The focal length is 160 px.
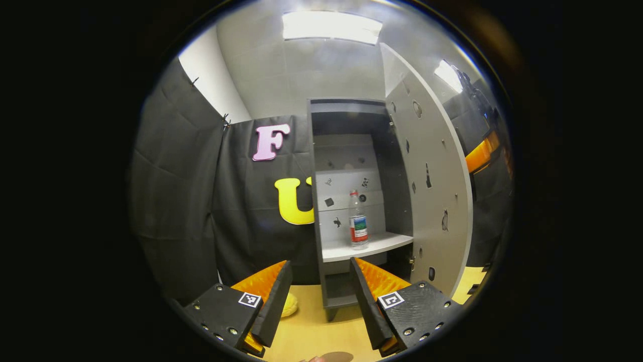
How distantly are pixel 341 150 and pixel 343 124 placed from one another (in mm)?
175

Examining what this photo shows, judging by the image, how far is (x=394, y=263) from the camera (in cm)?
66.1

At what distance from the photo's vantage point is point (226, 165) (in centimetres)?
106.9

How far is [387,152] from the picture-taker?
74.8 cm

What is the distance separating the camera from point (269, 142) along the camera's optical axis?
1.174 m

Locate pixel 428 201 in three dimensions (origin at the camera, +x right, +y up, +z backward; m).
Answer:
(0.376, -0.073, -0.452)

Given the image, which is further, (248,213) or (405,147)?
(248,213)

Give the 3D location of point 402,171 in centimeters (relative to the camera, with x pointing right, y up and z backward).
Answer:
(36.3, 5.8, -62.6)

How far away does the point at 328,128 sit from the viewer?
86.9 cm

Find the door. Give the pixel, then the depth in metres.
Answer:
(432, 181), 0.428 metres

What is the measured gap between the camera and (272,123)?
1.226 meters

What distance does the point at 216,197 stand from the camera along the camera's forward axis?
1.014 meters

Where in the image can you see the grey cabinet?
(315, 201)

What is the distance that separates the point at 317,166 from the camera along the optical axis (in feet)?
2.943

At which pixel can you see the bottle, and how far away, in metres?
[357,227], 0.567 metres

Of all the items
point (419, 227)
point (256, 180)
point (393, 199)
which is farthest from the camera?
point (256, 180)

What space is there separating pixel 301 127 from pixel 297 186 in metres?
0.555

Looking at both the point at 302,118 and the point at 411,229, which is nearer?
the point at 411,229

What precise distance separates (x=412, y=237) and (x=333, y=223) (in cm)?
41.2

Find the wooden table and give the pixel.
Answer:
(321, 337)

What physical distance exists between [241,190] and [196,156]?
505 millimetres
